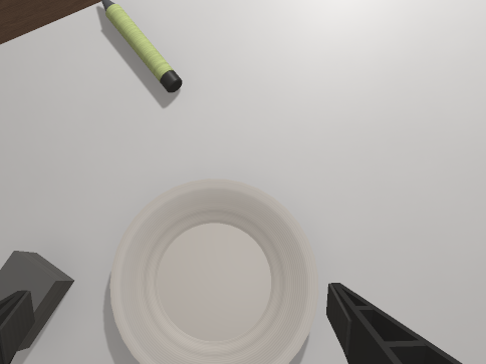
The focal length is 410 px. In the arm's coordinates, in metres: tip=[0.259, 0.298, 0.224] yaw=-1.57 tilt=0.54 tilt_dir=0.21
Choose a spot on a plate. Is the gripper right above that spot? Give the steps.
Plate: at (214, 287)
Where the gripper would land: (227, 287)
Gap right in the image ≈ -0.011 m
Gap up in the image ≈ 0.000 m
Image right, in the arm's axes = (cos(yaw), sin(yaw)) = (cos(-1.57), sin(-1.57)) = (0.001, -1.000)
Image up, in the arm's axes = (-sin(yaw), cos(yaw)) = (1.000, 0.001)
Move = gap right * image right + gap up * image up = -0.011 * (0.001, -1.000) + 0.000 * (1.000, 0.001) = (0.000, 0.011) m
Target = tip + move = (0.259, 0.298) + (0.000, 0.011) = (0.259, 0.309) m
Length of the move = sqrt(0.000^2 + 0.011^2) = 0.011 m
Lined up (within 0.02 m)? 0.011 < 0.02, so yes
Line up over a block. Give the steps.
Block: at (29, 278)
Where the gripper would land: (227, 287)
Gap right in the image ≈ -0.160 m
Gap up in the image ≈ 0.011 m
Image right, in the arm's axes = (cos(yaw), sin(yaw)) = (cos(-1.57), sin(-1.57)) = (0.001, -1.000)
Image up, in the arm's axes = (-sin(yaw), cos(yaw)) = (1.000, 0.001)
Move = gap right * image right + gap up * image up = -0.160 * (0.001, -1.000) + 0.011 * (1.000, 0.001) = (0.011, 0.160) m
Target = tip + move = (0.259, 0.298) + (0.011, 0.160) = (0.270, 0.458) m
Length of the move = sqrt(0.011^2 + 0.160^2) = 0.160 m
Lined up before the move (within 0.02 m)? 0.160 >= 0.02, so no
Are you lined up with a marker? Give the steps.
Marker: at (142, 46)
Where the gripper would land: (227, 287)
Gap right in the image ≈ -0.077 m
Gap up in the image ≈ 0.229 m
Image right, in the arm's axes = (cos(yaw), sin(yaw)) = (cos(-1.57), sin(-1.57)) = (0.001, -1.000)
Image up, in the arm's axes = (-sin(yaw), cos(yaw)) = (1.000, 0.001)
Move = gap right * image right + gap up * image up = -0.077 * (0.001, -1.000) + 0.229 * (1.000, 0.001) = (0.229, 0.077) m
Target = tip + move = (0.259, 0.298) + (0.229, 0.077) = (0.488, 0.375) m
Length of the move = sqrt(0.229^2 + 0.077^2) = 0.242 m
Lined up (within 0.02 m)? 0.242 >= 0.02, so no
